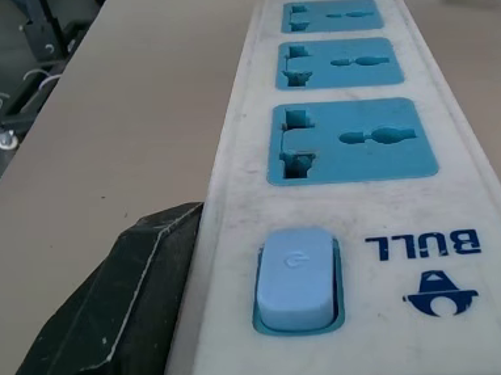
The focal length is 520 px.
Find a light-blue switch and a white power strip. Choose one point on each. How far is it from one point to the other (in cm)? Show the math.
Light-blue switch: pixel (295, 287), depth ≈ 7.1 cm
White power strip: pixel (446, 332), depth ≈ 6.8 cm
Gap across the image ≈ 2.1 cm
Depth gap = 7.1 − 6.8 = 0.3 cm
Total distance = √(gap across the image² + depth gap²) = √(2.1² + 0.3²) = 2.1 cm
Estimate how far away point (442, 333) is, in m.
0.068
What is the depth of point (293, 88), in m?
0.133
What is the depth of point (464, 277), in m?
0.074
